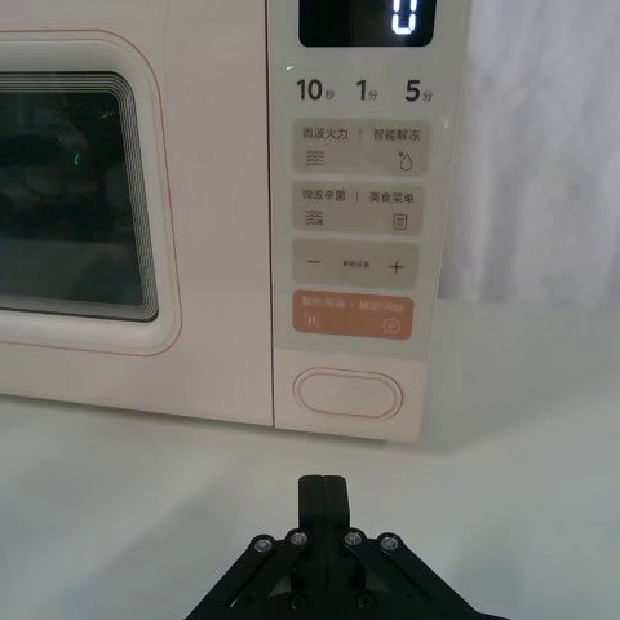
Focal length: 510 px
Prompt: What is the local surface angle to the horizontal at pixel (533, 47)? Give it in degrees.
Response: 88 deg

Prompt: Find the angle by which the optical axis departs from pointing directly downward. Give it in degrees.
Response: 65 deg

